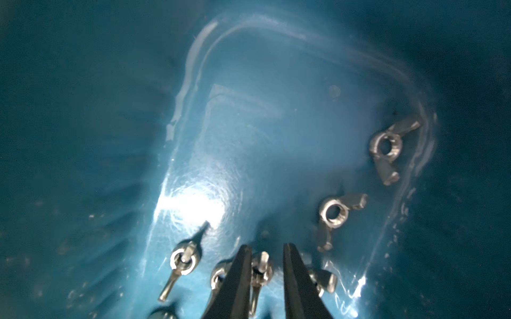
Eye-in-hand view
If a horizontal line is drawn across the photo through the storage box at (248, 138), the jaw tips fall below it.
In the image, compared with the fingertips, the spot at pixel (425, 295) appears lower.
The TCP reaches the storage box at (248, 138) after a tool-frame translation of 5 mm left, 51 mm up and 35 mm forward.
